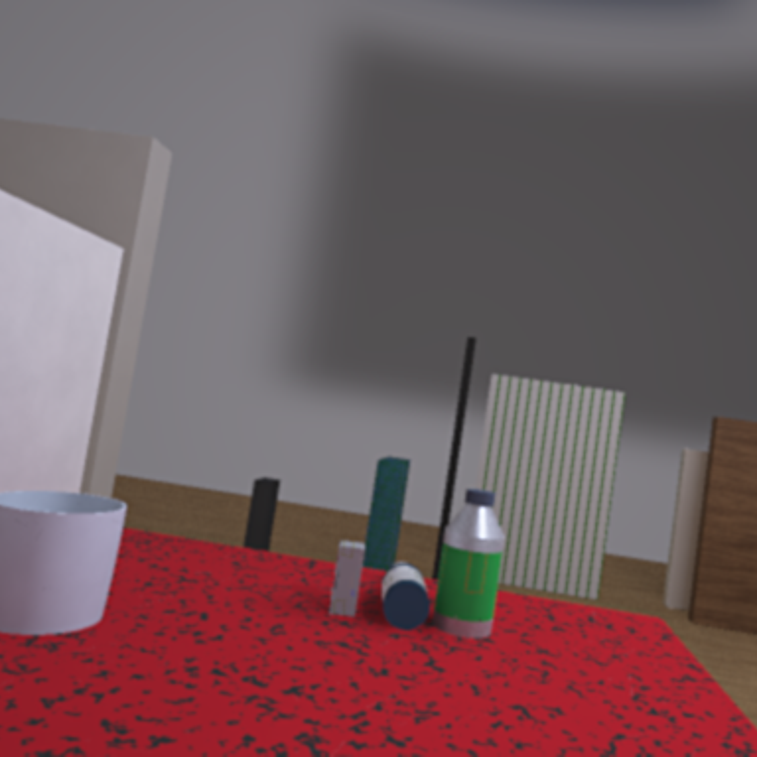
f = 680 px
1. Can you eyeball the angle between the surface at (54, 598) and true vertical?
3 degrees
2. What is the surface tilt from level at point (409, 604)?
90 degrees
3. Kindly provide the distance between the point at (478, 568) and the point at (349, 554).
13 cm
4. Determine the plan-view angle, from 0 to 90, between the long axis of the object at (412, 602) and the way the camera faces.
0 degrees
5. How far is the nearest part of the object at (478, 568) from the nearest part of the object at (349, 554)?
8 cm
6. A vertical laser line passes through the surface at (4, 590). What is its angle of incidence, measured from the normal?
87 degrees
